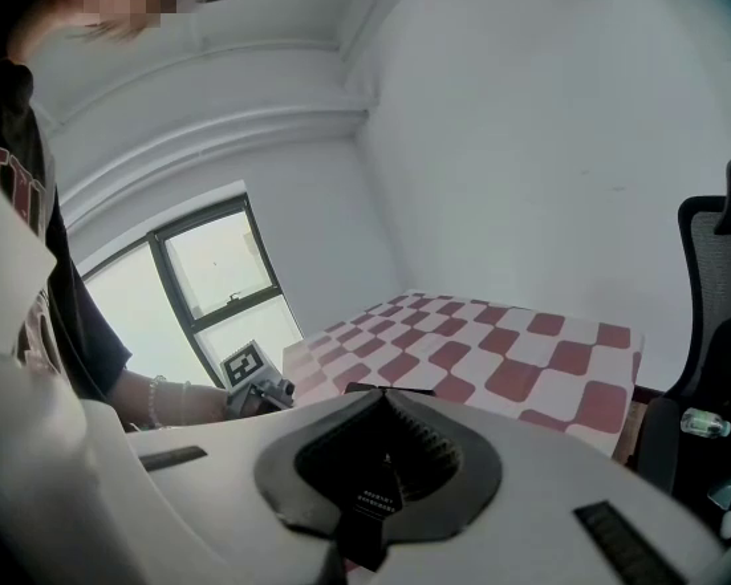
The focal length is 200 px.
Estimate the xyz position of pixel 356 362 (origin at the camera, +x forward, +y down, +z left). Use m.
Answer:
(0.492, 0.177, 0.025)

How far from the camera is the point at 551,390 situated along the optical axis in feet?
0.669

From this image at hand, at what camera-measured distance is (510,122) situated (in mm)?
594

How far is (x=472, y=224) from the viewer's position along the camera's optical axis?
3.389 feet

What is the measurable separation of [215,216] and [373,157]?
151.8 cm

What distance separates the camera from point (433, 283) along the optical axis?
1.575m

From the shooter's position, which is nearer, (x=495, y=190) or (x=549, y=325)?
(x=549, y=325)

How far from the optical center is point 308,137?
141.1 cm

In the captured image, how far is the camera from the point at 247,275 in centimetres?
181.7

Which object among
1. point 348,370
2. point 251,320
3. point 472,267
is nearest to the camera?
point 348,370

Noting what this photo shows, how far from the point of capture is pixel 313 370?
527 millimetres

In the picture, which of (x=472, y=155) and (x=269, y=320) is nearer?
(x=472, y=155)

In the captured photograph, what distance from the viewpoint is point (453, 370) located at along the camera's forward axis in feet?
1.111

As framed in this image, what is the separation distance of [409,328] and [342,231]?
54.66 inches

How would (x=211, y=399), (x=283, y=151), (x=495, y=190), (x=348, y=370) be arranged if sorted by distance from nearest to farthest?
(x=211, y=399)
(x=348, y=370)
(x=495, y=190)
(x=283, y=151)

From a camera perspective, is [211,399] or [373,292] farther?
[373,292]

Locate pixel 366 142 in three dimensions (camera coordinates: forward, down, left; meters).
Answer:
(1.502, -1.295, 0.007)

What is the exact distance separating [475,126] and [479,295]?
985 mm

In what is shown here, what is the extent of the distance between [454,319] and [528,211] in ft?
2.335

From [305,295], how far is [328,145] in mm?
1353

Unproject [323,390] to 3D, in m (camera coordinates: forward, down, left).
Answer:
(0.425, 0.220, 0.097)

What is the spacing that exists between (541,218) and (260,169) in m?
1.903

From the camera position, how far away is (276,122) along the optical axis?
1100mm
